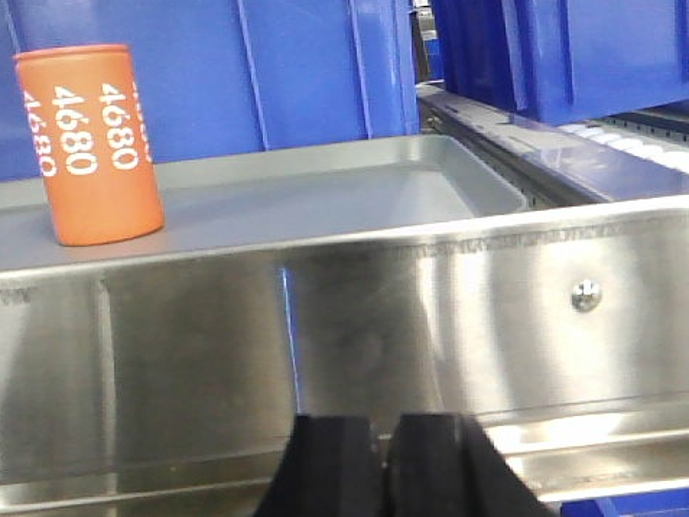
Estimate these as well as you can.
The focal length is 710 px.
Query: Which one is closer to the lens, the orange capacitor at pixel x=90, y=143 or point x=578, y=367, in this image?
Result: point x=578, y=367
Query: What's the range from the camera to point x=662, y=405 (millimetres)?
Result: around 218 mm
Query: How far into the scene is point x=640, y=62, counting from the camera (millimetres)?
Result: around 590 mm
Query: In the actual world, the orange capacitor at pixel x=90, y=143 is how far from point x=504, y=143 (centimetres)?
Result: around 19.0 cm
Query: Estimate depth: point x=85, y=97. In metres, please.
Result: around 0.298 m
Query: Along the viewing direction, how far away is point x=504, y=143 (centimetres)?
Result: around 35.0 cm
